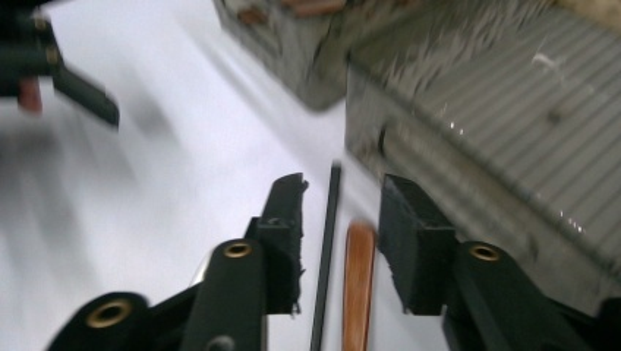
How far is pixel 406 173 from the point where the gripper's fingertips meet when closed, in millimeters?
69

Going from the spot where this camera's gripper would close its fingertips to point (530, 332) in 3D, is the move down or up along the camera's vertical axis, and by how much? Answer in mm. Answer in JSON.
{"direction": "down", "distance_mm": 17}

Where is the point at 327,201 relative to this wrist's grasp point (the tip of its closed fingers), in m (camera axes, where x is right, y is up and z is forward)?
(0.002, -0.009, 0.087)

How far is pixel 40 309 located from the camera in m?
0.180

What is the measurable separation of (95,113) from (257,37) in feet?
0.398

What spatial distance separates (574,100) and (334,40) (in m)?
0.179

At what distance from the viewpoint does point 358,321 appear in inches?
6.18

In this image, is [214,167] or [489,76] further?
[489,76]

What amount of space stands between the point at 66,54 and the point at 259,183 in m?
0.247

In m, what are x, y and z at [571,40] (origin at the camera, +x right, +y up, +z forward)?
(0.212, 0.110, 0.256)

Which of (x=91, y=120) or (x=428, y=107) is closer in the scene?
(x=428, y=107)

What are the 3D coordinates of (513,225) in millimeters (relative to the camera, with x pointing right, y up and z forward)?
(78, -19, 122)

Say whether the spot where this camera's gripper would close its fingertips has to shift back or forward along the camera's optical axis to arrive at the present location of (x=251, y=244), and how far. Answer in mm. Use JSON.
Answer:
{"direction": "back", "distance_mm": 42}

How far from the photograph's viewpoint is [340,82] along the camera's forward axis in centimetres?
22.3

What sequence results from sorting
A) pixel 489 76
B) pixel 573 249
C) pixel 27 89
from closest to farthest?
pixel 573 249
pixel 27 89
pixel 489 76

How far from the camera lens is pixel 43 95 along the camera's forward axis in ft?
0.891

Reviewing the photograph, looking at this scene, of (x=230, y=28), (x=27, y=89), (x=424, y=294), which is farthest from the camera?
(x=230, y=28)

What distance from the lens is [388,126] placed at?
0.504ft

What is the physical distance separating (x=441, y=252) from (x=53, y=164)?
0.274m

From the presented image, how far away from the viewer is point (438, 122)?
0.224 metres

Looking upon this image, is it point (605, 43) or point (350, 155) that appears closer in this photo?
point (350, 155)

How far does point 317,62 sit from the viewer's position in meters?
0.196

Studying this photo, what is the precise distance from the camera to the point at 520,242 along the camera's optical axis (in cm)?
12.4

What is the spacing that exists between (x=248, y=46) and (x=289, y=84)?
6.0 cm

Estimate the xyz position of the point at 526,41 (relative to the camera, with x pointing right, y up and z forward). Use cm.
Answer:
(17.7, 11.0, 25.9)

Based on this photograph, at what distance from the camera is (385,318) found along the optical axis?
6.44 inches

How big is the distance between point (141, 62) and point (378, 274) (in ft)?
0.881
